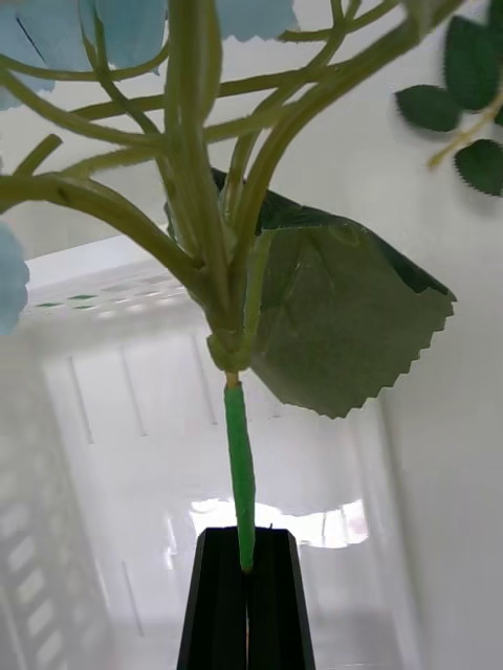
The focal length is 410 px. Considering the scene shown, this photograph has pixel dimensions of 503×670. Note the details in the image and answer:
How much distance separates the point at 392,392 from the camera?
0.30 meters

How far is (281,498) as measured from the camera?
314 mm

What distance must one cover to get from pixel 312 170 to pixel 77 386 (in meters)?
0.25

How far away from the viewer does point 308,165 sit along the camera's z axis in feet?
0.95

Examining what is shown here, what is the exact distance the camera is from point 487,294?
0.916 ft

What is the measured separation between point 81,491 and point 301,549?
187 millimetres

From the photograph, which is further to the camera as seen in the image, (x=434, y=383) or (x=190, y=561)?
(x=190, y=561)

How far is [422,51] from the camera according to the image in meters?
0.27

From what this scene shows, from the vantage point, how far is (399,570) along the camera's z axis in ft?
1.03

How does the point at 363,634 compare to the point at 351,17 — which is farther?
the point at 363,634

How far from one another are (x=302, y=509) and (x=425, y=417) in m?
0.12

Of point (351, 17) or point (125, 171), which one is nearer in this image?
point (351, 17)

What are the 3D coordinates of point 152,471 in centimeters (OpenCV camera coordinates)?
(-7.8, 11.0, 33.1)

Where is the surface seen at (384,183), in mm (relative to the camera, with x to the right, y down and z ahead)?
(93, -105, 282)

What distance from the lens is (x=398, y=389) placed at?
0.30 metres

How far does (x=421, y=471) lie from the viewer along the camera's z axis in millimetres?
303

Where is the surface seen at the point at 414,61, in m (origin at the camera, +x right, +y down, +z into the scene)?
(0.109, -0.182, 0.269)

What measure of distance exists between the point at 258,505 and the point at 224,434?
6.1cm

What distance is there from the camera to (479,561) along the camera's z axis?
0.30 m

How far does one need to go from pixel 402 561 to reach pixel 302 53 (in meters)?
0.38

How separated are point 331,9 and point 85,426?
356 millimetres
